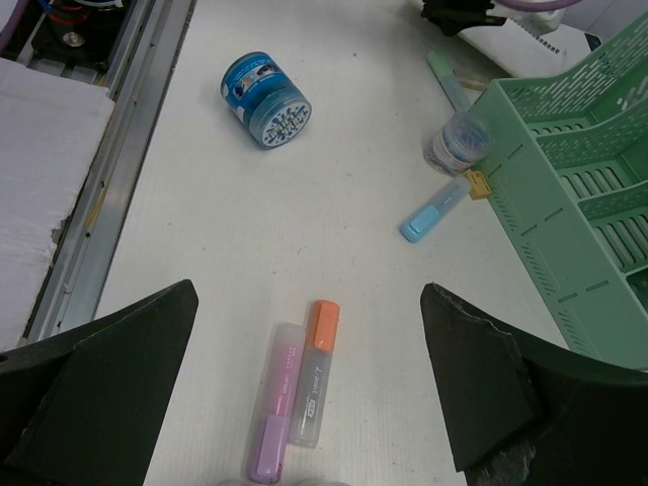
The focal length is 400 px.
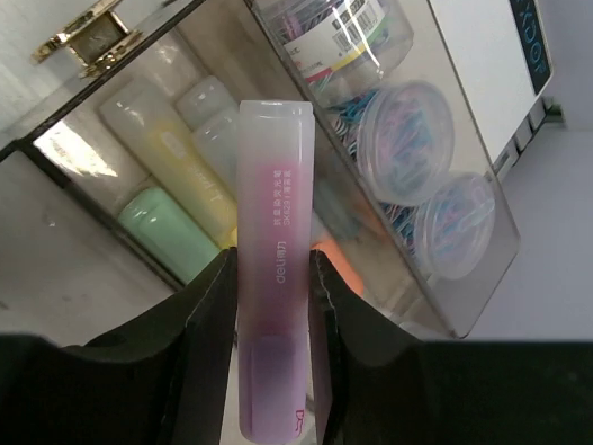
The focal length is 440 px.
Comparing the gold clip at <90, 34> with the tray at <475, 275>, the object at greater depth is the tray.
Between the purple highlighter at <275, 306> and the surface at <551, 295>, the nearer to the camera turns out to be the purple highlighter at <275, 306>.
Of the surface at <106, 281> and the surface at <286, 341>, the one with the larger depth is the surface at <106, 281>.
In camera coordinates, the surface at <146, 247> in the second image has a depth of 7.3 inches.
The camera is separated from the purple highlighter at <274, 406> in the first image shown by 11.8 inches.
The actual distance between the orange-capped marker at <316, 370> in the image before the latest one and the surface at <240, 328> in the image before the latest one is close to 2.8 inches.
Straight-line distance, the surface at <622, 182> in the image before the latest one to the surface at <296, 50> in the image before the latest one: 19.1 inches.
